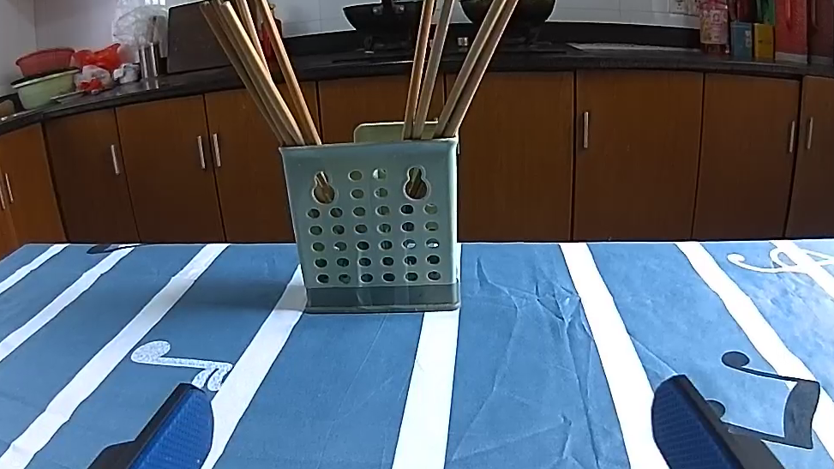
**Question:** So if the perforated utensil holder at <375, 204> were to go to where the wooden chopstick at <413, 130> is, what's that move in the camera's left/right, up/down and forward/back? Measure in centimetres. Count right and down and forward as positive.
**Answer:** (2.9, -5.1, -2.3)

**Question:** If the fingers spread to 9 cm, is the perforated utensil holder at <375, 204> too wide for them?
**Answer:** yes

